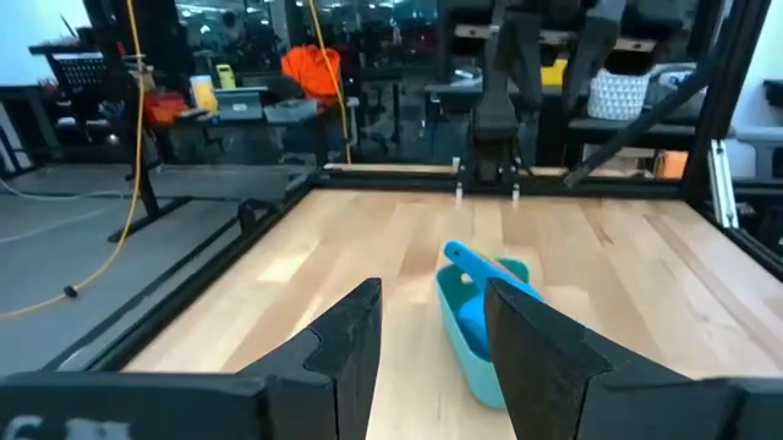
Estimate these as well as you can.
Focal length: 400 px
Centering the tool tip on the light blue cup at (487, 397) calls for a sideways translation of 2.6 inches to the right.
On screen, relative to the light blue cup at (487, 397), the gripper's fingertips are higher.
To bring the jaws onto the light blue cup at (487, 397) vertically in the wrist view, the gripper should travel 7.4 inches down.
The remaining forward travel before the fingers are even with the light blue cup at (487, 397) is 6.3 inches.
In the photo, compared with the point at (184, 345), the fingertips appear higher.
